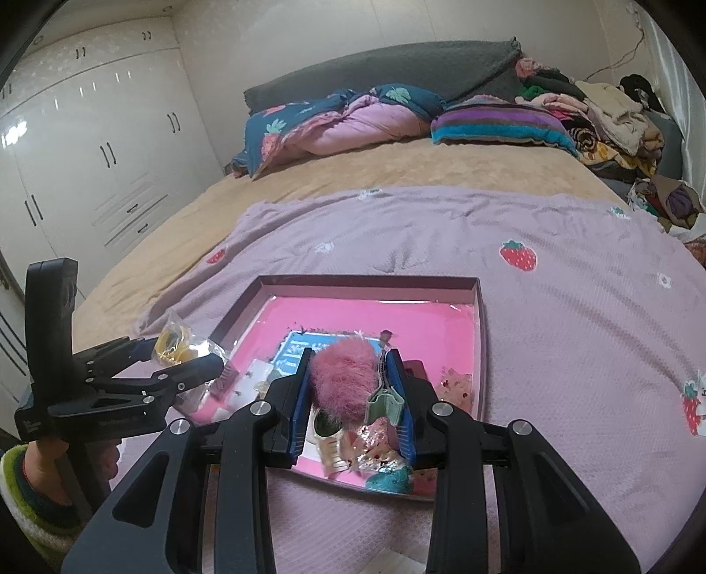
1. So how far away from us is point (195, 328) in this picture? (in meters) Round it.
About 0.38m.
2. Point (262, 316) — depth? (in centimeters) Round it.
About 37cm.
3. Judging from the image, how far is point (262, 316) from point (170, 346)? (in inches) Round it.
About 7in.
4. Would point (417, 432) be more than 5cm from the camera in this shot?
Yep.
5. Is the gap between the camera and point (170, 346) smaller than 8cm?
Nope.
